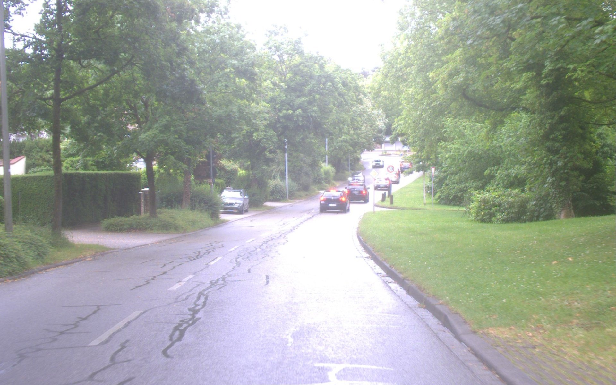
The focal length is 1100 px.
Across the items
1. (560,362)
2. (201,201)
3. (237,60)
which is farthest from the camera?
(201,201)

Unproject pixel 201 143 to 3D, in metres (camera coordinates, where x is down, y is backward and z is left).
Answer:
(-2.19, -54.13, 5.15)

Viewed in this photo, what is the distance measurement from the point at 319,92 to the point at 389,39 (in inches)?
358

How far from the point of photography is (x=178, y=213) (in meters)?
49.4

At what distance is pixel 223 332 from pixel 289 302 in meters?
3.42

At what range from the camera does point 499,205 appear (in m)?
44.3

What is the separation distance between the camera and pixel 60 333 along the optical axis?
11.6 meters

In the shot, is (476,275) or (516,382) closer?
(516,382)

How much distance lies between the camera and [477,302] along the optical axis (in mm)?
12479

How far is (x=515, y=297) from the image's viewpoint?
12635 mm

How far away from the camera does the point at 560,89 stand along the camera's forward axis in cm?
3693

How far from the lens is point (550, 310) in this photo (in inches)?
462

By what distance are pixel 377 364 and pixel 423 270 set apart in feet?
26.0

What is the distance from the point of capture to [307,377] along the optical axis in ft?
28.8

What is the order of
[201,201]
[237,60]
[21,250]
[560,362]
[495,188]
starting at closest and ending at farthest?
[560,362] → [21,250] → [237,60] → [495,188] → [201,201]

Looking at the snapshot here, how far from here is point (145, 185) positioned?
189 ft

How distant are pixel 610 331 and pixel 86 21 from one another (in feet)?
89.1

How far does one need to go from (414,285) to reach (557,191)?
2595 cm

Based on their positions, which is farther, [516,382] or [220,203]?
[220,203]

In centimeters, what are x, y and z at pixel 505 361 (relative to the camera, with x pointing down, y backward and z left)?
(147, -940, -171)

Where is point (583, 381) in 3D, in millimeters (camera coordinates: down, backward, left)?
(1451, -8326, -2101)

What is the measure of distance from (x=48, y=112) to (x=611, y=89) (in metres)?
19.3

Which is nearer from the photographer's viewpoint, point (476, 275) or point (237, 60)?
point (476, 275)
